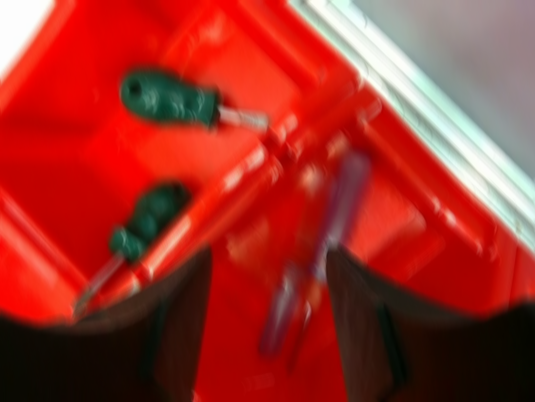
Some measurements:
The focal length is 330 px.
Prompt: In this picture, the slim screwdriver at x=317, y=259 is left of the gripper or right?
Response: right

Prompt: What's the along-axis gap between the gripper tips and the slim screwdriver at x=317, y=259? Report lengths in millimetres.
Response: 25 millimeters

